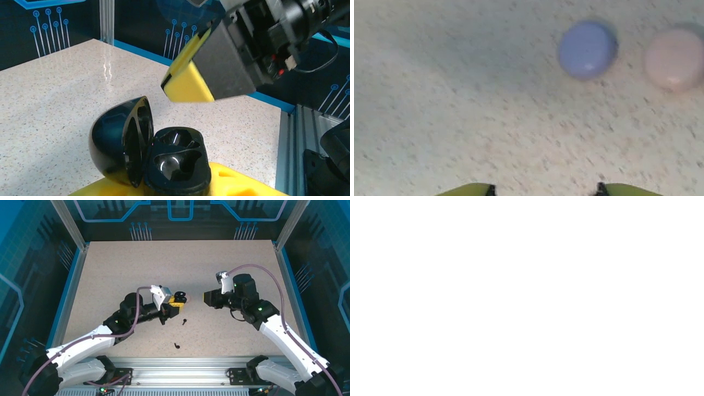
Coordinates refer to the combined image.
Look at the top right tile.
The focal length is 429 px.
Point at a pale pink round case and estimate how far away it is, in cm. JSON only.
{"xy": [679, 56], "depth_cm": 30.8}
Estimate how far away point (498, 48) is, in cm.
42.1
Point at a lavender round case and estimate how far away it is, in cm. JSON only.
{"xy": [587, 49], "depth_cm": 34.8}
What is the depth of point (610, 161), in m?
0.32
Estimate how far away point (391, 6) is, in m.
0.54
